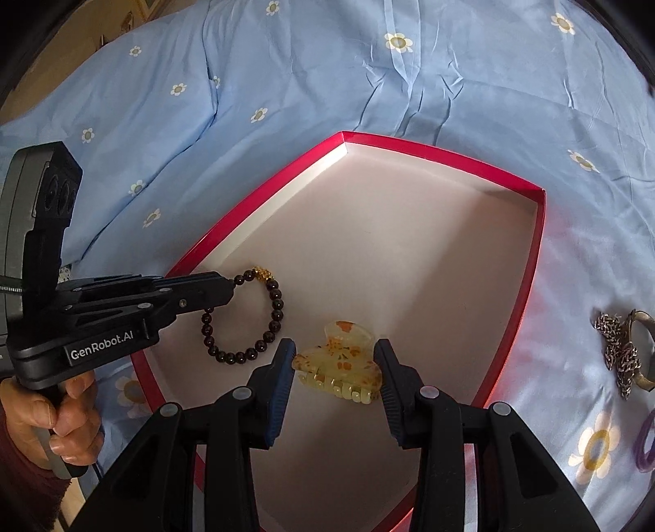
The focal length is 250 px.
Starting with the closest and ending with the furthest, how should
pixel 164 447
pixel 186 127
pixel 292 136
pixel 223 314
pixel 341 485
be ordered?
pixel 164 447 < pixel 341 485 < pixel 223 314 < pixel 292 136 < pixel 186 127

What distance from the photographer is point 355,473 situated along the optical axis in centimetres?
9.6

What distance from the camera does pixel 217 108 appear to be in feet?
1.773

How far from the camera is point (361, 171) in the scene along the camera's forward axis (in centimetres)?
22.8

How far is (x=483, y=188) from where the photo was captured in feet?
0.581

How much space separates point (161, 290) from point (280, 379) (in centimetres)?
8.4

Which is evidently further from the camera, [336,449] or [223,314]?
[223,314]

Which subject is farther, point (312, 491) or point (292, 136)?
point (292, 136)

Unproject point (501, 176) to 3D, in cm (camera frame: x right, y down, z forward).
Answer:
(13.9, -8.6, 16.0)

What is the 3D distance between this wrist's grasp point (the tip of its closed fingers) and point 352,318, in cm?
2.5

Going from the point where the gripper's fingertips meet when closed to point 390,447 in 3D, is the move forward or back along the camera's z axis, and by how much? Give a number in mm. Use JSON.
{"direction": "back", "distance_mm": 29}

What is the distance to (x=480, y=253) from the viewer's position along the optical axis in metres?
0.149

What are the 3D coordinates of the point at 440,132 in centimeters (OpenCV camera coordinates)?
(12.6, -17.5, 24.0)

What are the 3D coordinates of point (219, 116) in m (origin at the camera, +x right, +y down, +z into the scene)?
(-0.320, -0.462, 0.545)

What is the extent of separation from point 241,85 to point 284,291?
622 mm

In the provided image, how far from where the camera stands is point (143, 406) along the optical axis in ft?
0.449

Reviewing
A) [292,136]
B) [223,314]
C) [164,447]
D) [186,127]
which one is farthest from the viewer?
[186,127]

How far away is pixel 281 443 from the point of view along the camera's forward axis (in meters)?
0.113

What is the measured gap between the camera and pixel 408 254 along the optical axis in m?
0.163

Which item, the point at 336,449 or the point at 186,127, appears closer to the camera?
the point at 336,449

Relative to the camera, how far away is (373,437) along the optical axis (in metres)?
0.105

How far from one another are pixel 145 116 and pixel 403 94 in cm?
66.3

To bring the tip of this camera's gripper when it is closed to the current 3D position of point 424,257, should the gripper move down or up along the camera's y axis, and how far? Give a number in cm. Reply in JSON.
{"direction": "up", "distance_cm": 5.2}

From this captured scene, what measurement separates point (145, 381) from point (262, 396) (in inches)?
4.56

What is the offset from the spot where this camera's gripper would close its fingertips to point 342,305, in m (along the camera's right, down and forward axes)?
(0.004, -0.021, 0.025)

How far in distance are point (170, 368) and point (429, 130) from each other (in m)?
0.362

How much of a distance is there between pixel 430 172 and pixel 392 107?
0.671 ft
